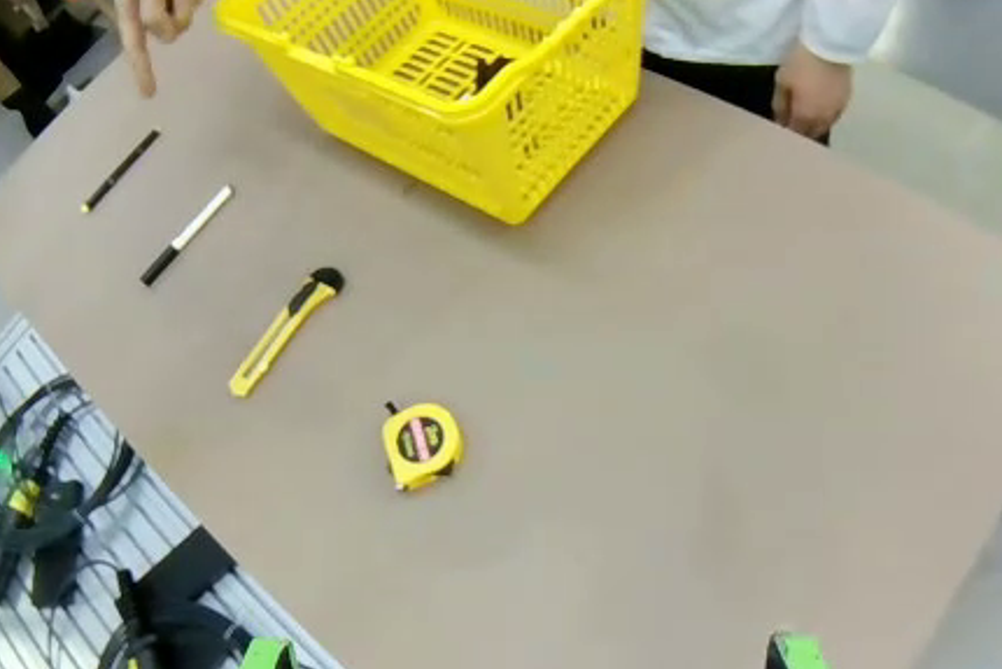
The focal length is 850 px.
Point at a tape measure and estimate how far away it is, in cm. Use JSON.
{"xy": [422, 437], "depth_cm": 64.6}
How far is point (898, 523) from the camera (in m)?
0.56
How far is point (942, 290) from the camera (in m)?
0.63
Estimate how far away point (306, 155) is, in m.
0.84
